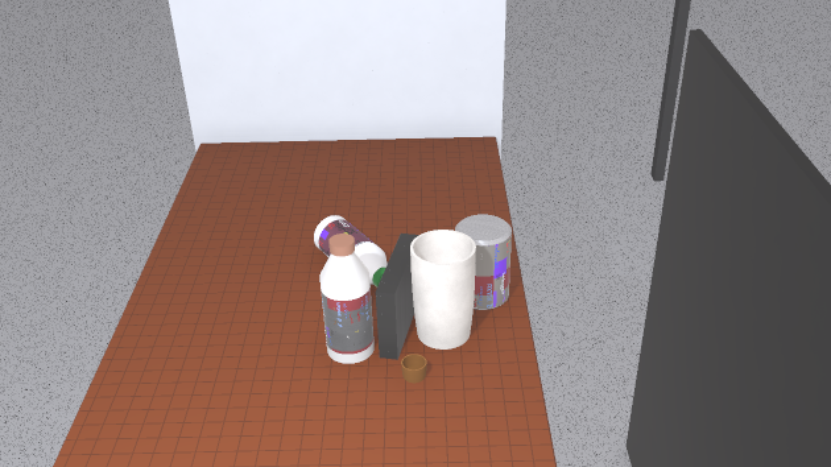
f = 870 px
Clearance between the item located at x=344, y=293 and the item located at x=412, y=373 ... 5.2 cm
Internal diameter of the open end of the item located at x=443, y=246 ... 7.3 cm
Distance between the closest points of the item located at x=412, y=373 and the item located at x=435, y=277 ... 3.9 cm
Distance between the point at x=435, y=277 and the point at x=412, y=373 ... 11.9 cm
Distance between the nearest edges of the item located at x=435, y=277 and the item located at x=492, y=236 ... 2.0 cm
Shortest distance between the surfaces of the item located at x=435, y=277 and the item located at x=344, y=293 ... 5.3 cm
